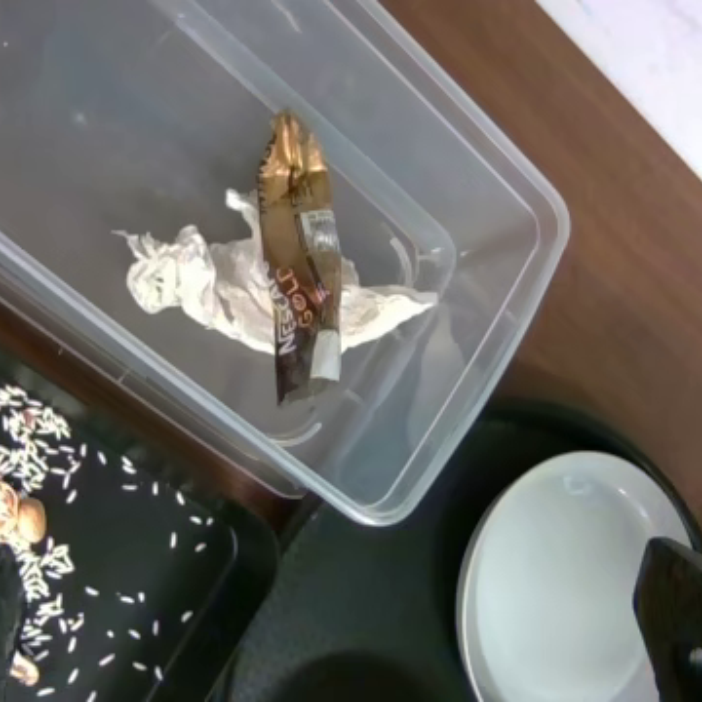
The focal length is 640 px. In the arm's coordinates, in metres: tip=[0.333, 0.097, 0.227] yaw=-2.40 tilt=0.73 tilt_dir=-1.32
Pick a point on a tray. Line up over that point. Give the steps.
Tray: pixel (170, 548)
Where the gripper would land: (145, 496)
Gap right in the picture ≈ 0.014 m
Gap up in the picture ≈ -0.025 m
Picture right, in the arm's axes = (cos(yaw), sin(yaw)) = (cos(-2.40), sin(-2.40)) = (-0.737, -0.675)
Picture up, in the arm's axes = (-sin(yaw), cos(yaw)) = (0.675, -0.737)
Move = gap right · picture right + gap up · picture up = 0.014 · (-0.737, -0.675) + (-0.025) · (0.675, -0.737) = (-0.027, 0.009) m
Goal = tip + move = (0.333, 0.097) + (-0.027, 0.009) = (0.306, 0.106) m
Distance to move = √((-0.027)² + 0.009²) = 0.028 m
Lined up before the move (within 0.02 m)? 0.028 ≥ 0.02, so no
